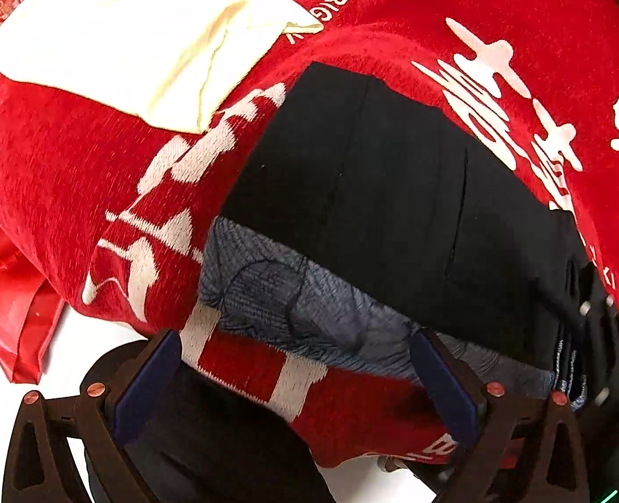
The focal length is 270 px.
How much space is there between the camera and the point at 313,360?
137 mm

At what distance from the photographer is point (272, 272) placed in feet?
0.386

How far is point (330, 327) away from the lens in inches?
4.84

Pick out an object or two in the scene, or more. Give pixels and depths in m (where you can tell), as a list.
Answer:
- glossy red sheet (4, 304)
- white folded cloth (133, 40)
- grey-blue patterned band (292, 296)
- black folded pants (390, 198): 0.137 m

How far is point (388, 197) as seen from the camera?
0.451ft

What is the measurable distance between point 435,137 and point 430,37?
31.0 centimetres

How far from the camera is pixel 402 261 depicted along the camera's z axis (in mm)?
132

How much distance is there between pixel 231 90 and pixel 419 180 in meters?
0.162

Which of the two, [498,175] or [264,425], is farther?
[498,175]

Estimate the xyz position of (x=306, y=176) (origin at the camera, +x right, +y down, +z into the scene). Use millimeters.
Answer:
(-1, -36, 127)

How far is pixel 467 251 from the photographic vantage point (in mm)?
149

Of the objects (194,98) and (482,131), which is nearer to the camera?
(194,98)

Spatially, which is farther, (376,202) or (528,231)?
(528,231)

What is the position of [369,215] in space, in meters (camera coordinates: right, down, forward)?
(0.030, -0.018, 0.132)

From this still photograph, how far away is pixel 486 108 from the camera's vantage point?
275 mm

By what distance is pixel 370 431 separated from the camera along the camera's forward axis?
0.477 ft

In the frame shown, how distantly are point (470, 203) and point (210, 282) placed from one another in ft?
0.545

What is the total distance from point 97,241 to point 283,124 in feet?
0.484
